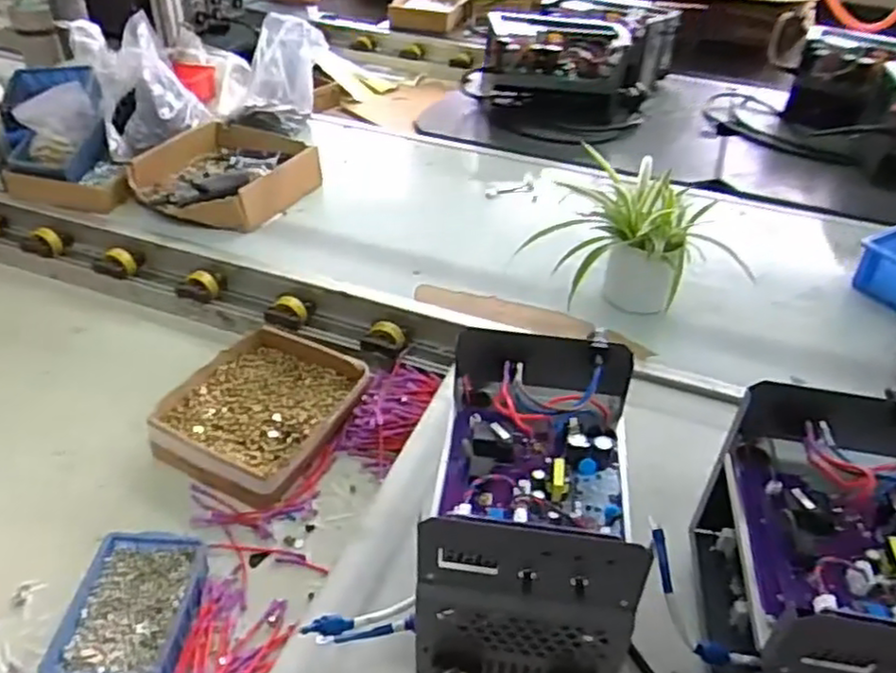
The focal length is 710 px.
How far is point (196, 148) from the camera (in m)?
1.135
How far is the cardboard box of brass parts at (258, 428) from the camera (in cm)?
86.5
